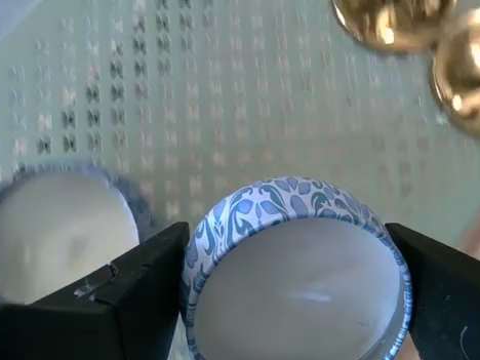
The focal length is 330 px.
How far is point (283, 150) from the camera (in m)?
0.306
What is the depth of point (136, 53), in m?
0.300
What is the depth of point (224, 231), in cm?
7.7
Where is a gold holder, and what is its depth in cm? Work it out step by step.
Pixel: (394, 26)
Edges: (342, 26), (441, 26)
Size in the image = 441 − 342 = 99 px
Physical size ≈ 10.0 cm
Distance = focal length × physical size / size in the image = 330 × 10.0 / 99 = 33.3 cm
